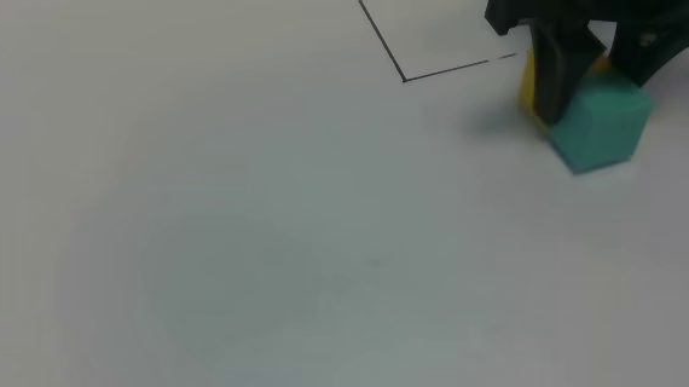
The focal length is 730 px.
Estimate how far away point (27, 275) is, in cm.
35.5
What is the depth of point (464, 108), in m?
0.414
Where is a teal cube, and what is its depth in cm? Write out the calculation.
Pixel: (601, 126)
Endpoints: (570, 104), (635, 149)
Size in pixels = √((635 − 570)² + (149 − 104)²) = 79 px
Actual size ≈ 4.0 cm
Distance from the camera = focal length × actual size / size in pixels = 730 × 4.0 / 79 = 37.0 cm
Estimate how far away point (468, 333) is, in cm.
31.4
